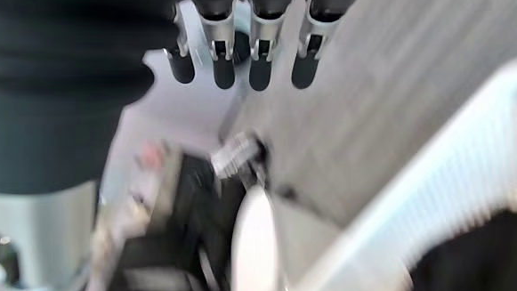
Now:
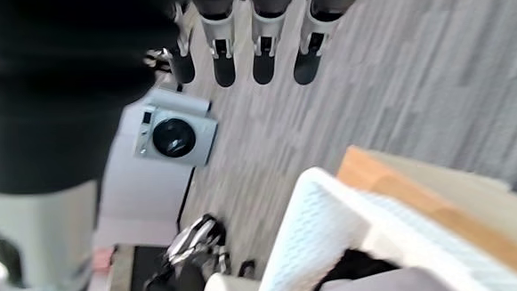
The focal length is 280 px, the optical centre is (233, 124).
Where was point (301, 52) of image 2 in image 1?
on the gripper
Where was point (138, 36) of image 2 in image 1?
on the gripper
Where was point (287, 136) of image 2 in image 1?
[367, 64]
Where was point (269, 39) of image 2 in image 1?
on the gripper
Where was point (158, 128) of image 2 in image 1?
hidden
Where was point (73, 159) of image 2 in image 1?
on the gripper
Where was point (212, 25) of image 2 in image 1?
on the gripper
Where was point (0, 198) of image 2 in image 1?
on the gripper
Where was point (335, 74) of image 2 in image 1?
out of view
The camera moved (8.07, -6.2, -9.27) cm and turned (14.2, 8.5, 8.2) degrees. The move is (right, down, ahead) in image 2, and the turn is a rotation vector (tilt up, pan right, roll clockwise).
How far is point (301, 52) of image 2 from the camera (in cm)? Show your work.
Same point in image 1: it moves with the camera, so can't triangulate
Depth by eye ≈ 15.9 cm
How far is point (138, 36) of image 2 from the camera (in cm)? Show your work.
Same point in image 1: it moves with the camera, so can't triangulate
Depth by eye ≈ 6.2 cm
